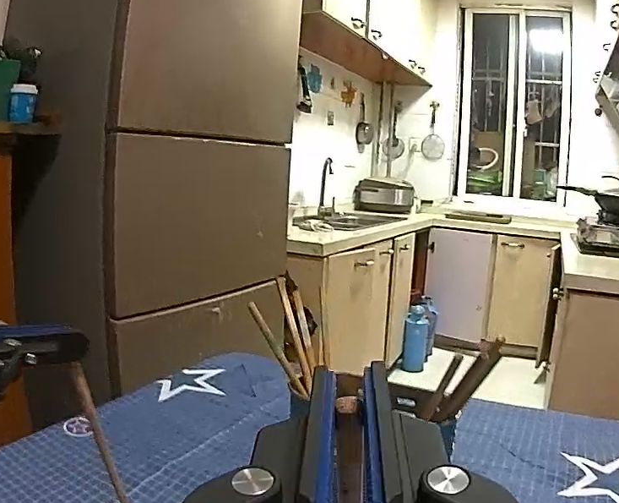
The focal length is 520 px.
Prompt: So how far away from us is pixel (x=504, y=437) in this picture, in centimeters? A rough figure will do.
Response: 62

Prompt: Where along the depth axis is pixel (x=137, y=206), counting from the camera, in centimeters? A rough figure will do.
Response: 94

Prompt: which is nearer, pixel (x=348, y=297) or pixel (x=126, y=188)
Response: pixel (x=126, y=188)

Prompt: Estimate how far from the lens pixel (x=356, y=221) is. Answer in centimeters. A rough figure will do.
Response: 260

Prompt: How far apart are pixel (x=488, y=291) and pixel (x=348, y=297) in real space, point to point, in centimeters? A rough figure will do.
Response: 128

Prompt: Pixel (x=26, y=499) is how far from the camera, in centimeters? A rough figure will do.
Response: 43

